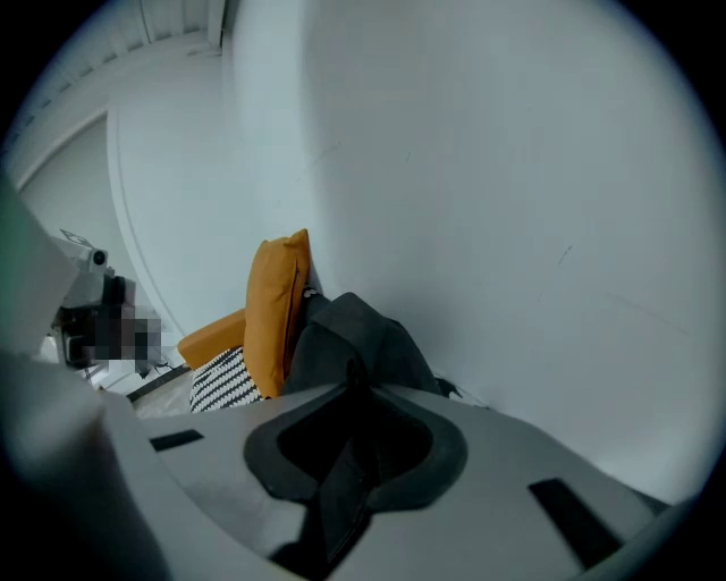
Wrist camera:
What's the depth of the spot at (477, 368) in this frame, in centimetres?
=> Around 15.3 centimetres.
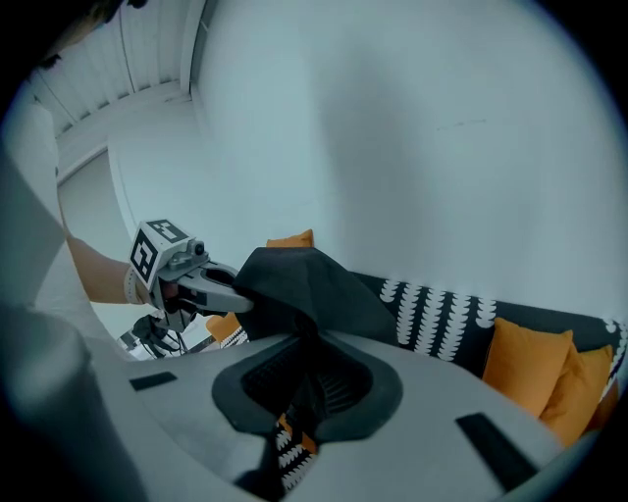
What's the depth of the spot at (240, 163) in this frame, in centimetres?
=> Around 79.3 centimetres.
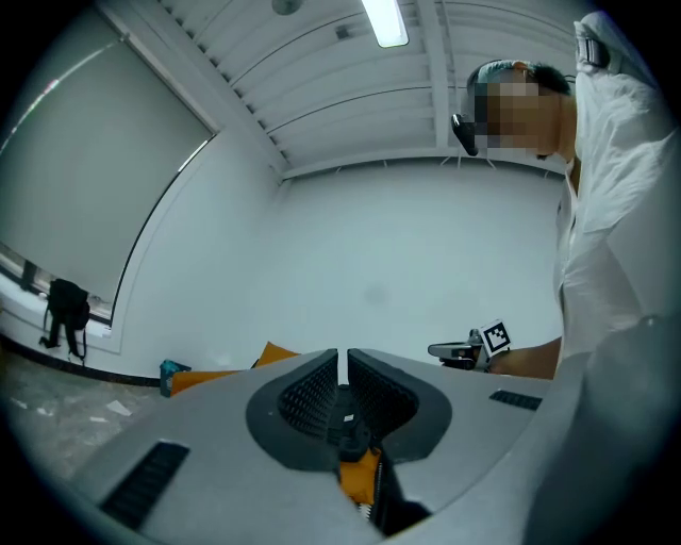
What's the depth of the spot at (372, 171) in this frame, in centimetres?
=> Around 153.8 centimetres.
